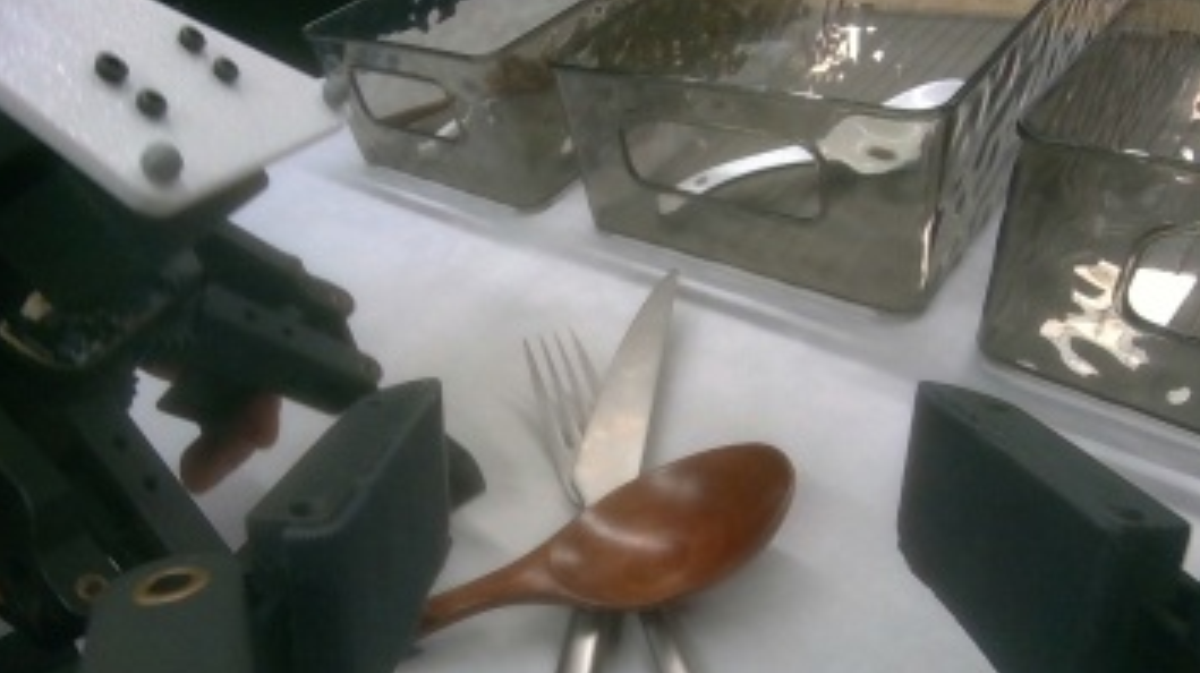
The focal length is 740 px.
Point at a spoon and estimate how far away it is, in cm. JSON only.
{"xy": [684, 521], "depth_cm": 18.2}
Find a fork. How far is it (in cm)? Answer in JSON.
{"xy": [566, 378], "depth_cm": 26.8}
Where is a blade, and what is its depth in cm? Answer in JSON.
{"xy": [616, 436], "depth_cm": 22.9}
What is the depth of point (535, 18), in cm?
49.7
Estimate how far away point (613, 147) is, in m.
0.29
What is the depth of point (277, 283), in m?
0.19
